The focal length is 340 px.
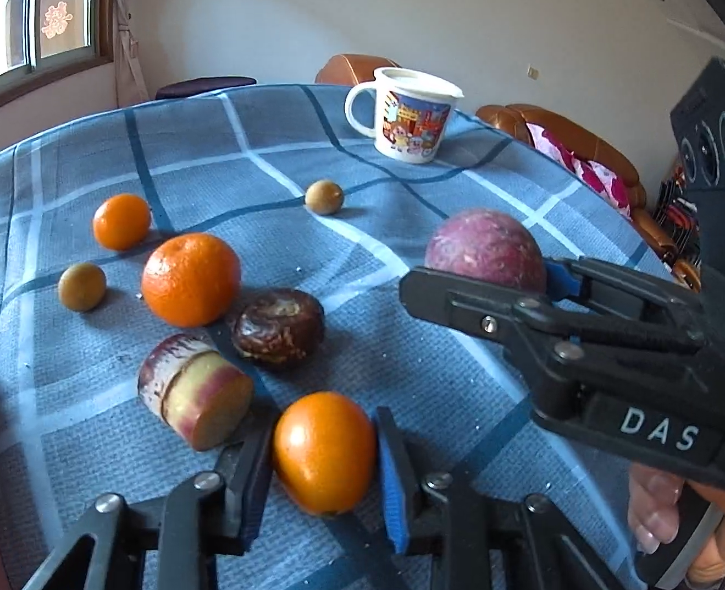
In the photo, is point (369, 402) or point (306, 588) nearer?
point (306, 588)

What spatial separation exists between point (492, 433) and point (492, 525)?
77 millimetres

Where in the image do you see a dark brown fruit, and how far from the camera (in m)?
(277, 326), 0.126 m

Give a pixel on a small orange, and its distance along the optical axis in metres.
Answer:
(325, 450), 0.085 metres

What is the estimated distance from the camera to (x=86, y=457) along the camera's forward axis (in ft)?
0.278

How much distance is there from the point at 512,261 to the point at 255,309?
0.332 feet

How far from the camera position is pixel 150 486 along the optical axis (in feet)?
0.286

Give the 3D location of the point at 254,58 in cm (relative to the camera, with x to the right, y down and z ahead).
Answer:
(-65.6, -162.2, 176.6)

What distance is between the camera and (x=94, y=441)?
0.091 meters

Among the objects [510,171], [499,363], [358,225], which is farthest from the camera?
[510,171]

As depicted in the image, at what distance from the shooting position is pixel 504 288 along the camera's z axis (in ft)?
0.317

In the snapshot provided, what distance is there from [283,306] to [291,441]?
2.42 inches

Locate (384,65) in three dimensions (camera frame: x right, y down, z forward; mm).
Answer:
(119, -946, 1148)

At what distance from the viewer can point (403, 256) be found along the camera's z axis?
199mm

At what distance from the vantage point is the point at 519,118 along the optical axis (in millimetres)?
1983

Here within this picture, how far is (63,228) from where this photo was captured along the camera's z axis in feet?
0.560

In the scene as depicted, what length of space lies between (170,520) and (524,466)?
0.138 metres

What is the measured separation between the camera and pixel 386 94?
1.009 feet

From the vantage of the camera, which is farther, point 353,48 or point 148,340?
point 353,48
